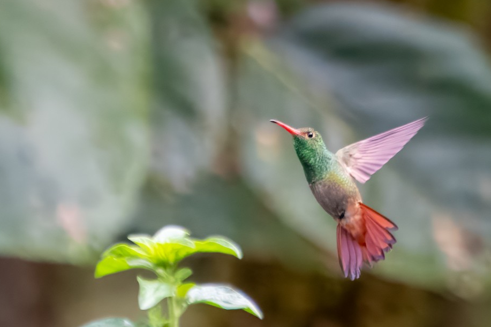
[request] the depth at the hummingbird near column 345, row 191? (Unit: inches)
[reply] 23.0 in
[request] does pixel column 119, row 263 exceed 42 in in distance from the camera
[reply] nope
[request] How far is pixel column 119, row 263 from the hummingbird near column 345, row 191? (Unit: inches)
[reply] 5.0 in
